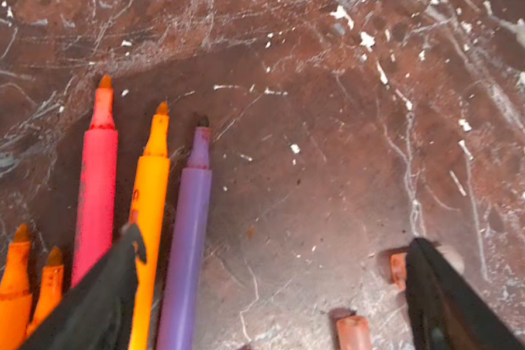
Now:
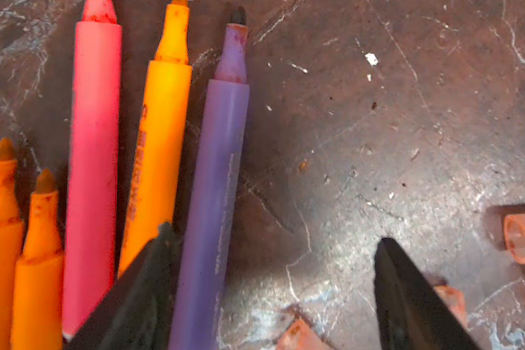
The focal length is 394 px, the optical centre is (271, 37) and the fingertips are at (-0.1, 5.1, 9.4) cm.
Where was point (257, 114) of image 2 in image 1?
[217, 193]
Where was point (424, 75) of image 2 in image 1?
[331, 158]
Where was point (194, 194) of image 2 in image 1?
[172, 258]
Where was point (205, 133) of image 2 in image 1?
[180, 209]
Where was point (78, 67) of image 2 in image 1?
[86, 163]
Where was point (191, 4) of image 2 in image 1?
[170, 114]
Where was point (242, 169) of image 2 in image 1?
[207, 236]
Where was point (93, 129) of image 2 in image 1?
[96, 211]
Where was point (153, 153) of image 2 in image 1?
[143, 226]
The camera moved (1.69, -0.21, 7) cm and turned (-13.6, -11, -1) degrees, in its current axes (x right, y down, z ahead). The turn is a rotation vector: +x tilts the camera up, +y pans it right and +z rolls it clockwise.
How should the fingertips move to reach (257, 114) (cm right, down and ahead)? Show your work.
Same point in image 1: (217, 193)
Lens distortion: small
Corrected for the turn = (217, 193) rotated by (13.6, 11, 1) degrees = (293, 91)
Parallax in x = 293 - 257 = 36 px
Pixels from centre = 293 - 271 = 22 px
Depth = (focal length * move right - pixels from centre * move ahead) / parallax = (394 * 1.69 - 22 * 7) / 36 = (665.86 - 154) / 36 = 511.86 / 36 = 14.2 cm
Right of the camera ~ -0.5 cm
Down from the camera ~ 2.6 cm
Offset = (right, down, depth) - fingertips = (-0.5, 2.6, 14.2) - (-0.1, 5.1, 9.4) = (-0.4, -2.5, 4.8) cm
Between the fingers? no
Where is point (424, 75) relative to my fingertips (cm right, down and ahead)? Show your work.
Same point in image 1: (331, 158)
Lens distortion: small
Corrected for the turn = (331, 158) rotated by (13.6, 11, 1) degrees = (406, 66)
Parallax in x = 406 - 424 = -18 px
Pixels from centre = 406 - 271 = 135 px
Depth = (focal length * move right - pixels from centre * move ahead) / parallax = (394 * 1.69 - 135 * 7) / (-18) = (665.86 - 945) / (-18) = -279.14 / (-18) = 15.5 cm
Right of the camera = (x - centre x) * depth / focal length = (424 - 271) * 15.5 / 394 = 6.0 cm
Down from the camera = (y - centre y) * depth / focal length = (75 - 37) * 15.5 / 394 = 1.5 cm
Offset = (right, down, depth) - fingertips = (6.0, 1.5, 15.5) - (-0.1, 5.1, 9.4) = (6.1, -3.6, 6.1) cm
Between the fingers? no
